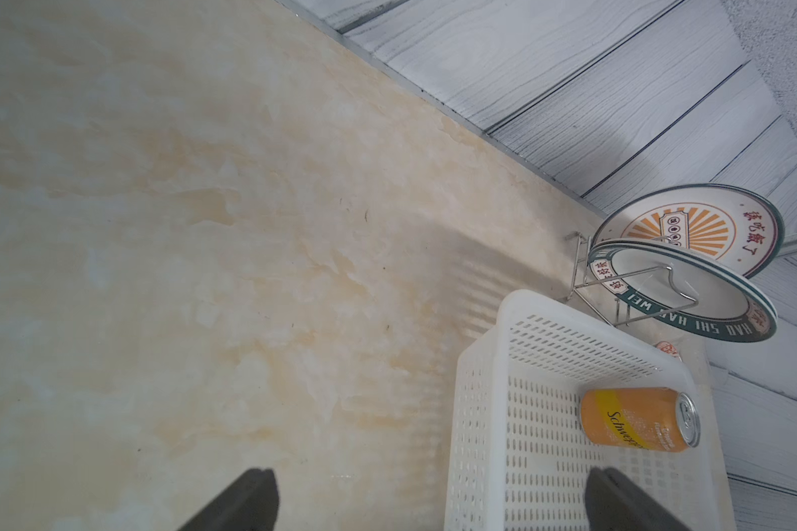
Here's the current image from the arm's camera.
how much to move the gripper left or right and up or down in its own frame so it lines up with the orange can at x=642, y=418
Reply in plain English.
The in-plane displacement from the gripper axis to the orange can at x=642, y=418 amounts to 24.0cm to the right and 19.8cm down.
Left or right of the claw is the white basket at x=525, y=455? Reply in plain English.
Relative to my fingers, the white basket at x=525, y=455 is on my right.
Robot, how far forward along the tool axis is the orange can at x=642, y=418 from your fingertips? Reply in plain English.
The along-axis distance from the fingertips to the orange can at x=642, y=418 works out to 20.1cm.
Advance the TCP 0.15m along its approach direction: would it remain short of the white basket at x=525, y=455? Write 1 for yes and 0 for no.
1
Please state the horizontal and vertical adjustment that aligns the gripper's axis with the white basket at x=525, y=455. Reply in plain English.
The sideways and vertical offset from the gripper's axis to the white basket at x=525, y=455 is 11.6cm to the right and 23.9cm down.
